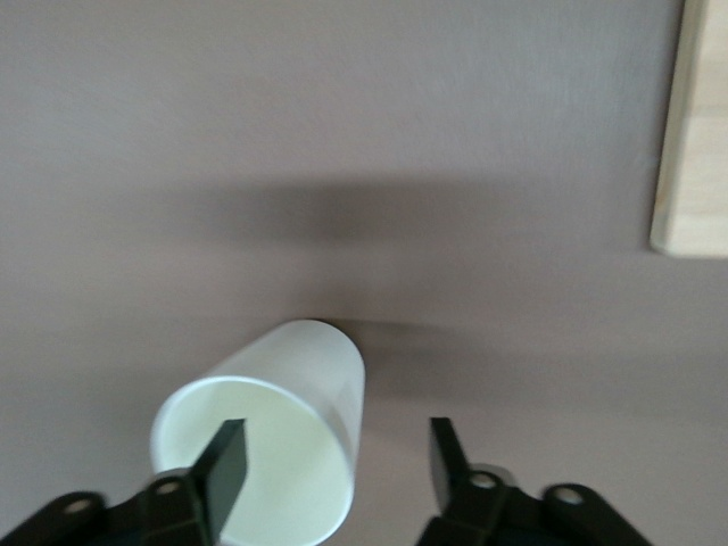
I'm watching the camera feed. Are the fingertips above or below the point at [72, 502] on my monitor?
above
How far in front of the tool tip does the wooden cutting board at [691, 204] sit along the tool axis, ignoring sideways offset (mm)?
21
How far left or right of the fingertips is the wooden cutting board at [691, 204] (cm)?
14.2 to the right
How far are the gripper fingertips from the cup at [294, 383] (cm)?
2.7
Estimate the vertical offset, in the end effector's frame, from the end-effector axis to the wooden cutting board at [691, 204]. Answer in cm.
8.6 up
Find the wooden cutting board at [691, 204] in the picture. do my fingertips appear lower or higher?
lower
